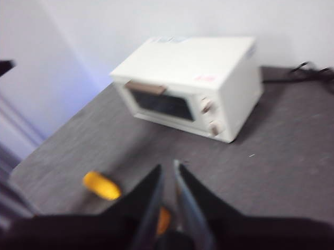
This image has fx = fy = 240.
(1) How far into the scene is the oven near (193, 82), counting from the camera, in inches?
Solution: Its depth is about 20.7in.
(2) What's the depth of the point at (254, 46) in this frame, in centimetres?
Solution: The depth is 58.2cm.
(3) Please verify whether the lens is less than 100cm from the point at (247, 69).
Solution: Yes.
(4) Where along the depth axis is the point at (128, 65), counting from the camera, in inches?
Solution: It's roughly 27.2in from the lens.
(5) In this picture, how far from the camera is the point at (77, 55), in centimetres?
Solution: Roughly 156.1cm.
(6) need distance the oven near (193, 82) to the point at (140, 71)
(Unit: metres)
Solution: They're about 0.181m apart.
